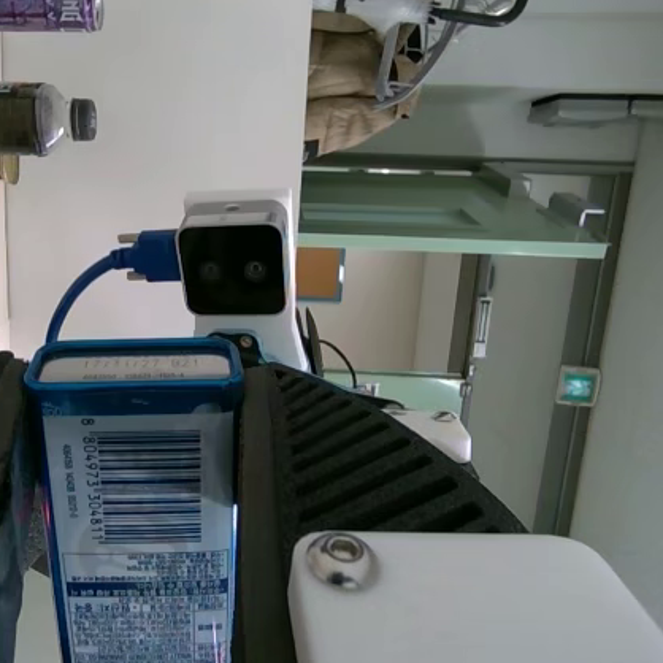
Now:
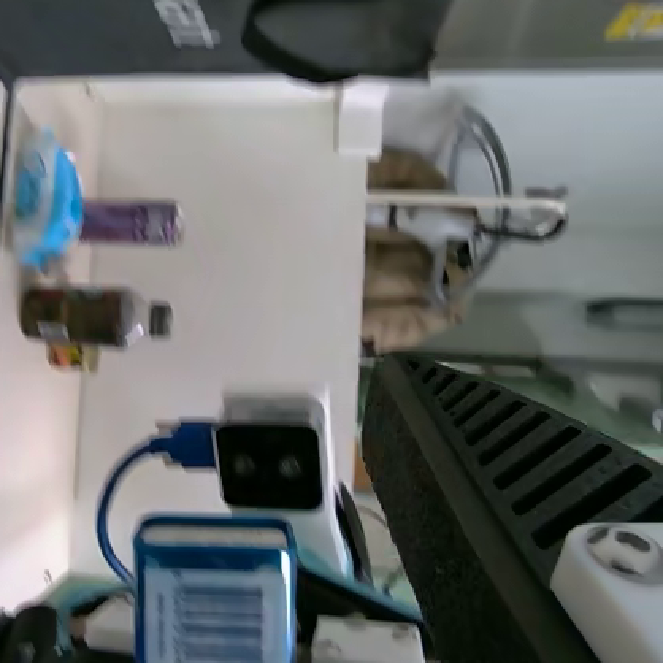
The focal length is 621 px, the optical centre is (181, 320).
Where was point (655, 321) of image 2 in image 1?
[596, 116]
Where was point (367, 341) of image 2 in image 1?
[310, 143]
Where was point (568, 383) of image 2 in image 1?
[505, 183]
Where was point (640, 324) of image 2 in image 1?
[580, 120]
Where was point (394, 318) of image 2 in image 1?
[338, 117]
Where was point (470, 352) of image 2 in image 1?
[414, 154]
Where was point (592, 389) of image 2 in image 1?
[526, 189]
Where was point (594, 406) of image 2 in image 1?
[524, 208]
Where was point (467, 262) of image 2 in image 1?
[417, 52]
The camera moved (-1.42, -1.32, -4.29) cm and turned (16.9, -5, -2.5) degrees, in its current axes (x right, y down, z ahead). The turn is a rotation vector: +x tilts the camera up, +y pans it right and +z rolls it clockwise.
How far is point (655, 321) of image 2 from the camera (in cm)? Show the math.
In image 1: (596, 116)
Lens distortion: too large to triangulate
Depth by eye ~ 224.2 cm
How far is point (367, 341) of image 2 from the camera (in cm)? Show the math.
In image 1: (310, 143)
Lens distortion: small
Without the rotation = (310, 143) rotated by (-16.9, 5, 2.5) degrees = (366, 336)
Disparity in y = 336 - 341 = -5 px, too small to triangulate
Depth by eye ~ 140.2 cm
